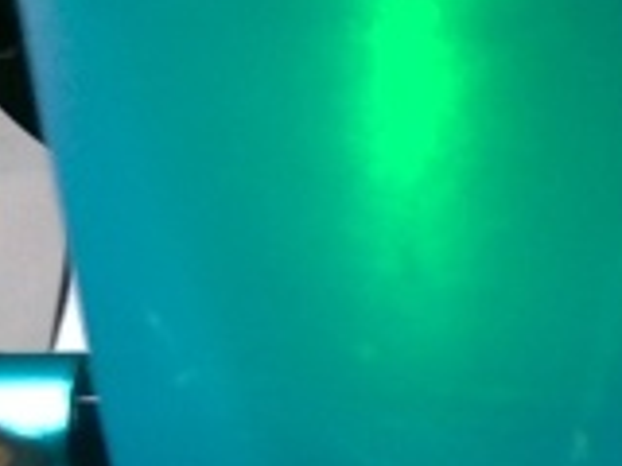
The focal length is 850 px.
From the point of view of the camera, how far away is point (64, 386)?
0.298 ft

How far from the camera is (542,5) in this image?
3.7 centimetres

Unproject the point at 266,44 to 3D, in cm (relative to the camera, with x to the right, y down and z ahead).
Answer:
(-0.2, -0.9, 4.0)

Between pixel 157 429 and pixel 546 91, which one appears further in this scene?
pixel 157 429

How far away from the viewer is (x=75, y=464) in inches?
3.33

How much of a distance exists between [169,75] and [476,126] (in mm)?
15

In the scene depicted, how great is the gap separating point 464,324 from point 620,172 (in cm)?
1.2

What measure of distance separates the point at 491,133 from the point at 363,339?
0.047ft

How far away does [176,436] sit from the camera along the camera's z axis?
0.058 m

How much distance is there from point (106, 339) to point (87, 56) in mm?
21

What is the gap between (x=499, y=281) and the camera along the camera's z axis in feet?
0.145

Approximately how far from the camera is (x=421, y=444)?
51 millimetres

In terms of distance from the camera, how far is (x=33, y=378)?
92 mm

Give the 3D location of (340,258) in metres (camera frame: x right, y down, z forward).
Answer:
(0.002, 0.001, 0.045)

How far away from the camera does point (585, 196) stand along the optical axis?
0.041m

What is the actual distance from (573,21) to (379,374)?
0.022 metres

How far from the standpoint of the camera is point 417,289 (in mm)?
45

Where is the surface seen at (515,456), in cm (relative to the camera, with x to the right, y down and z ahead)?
(1.2, 1.4, 5.1)
